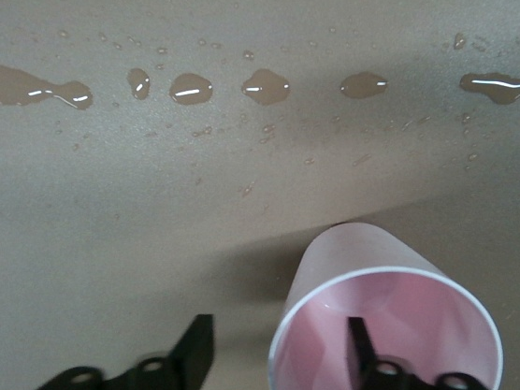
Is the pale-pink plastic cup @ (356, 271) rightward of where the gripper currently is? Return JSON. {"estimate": true}
